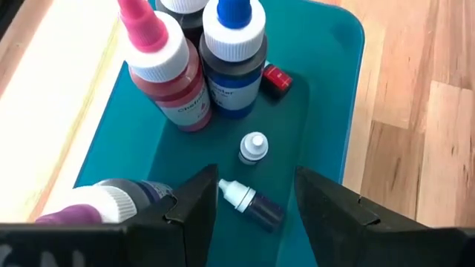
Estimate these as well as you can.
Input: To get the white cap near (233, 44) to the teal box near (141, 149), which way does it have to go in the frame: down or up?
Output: Down
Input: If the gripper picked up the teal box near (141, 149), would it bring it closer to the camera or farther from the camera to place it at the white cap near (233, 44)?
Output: Closer
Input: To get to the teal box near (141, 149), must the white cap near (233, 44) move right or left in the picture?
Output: Left
